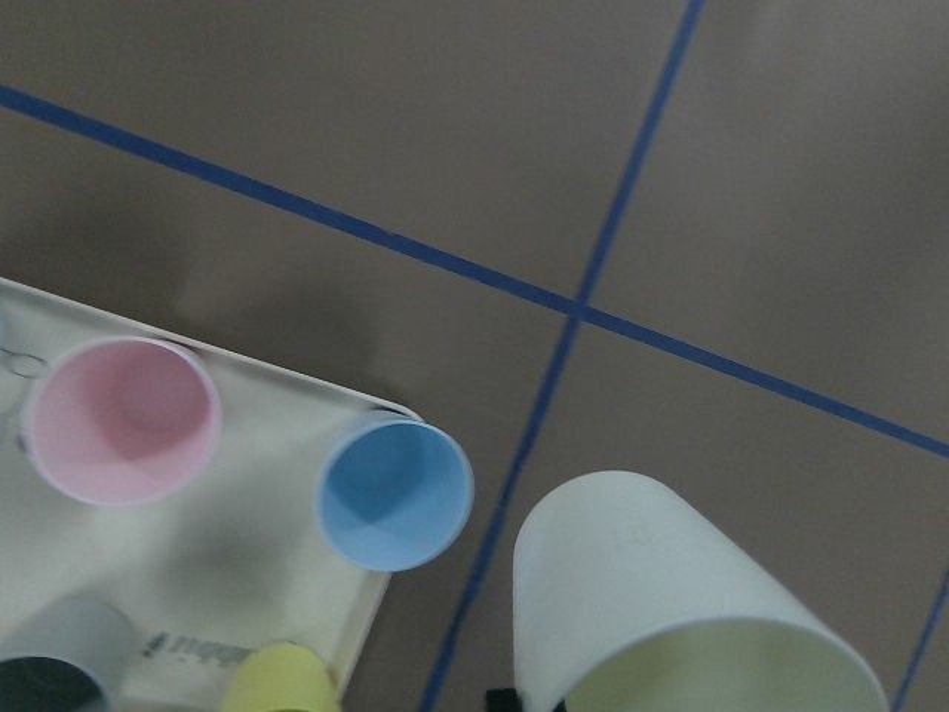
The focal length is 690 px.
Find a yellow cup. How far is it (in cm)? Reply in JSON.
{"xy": [282, 678], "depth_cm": 36.7}
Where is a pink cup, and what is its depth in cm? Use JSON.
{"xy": [123, 416], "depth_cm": 34.8}
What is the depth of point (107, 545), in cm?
37.7
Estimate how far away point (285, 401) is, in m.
0.394
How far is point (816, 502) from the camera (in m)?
0.521
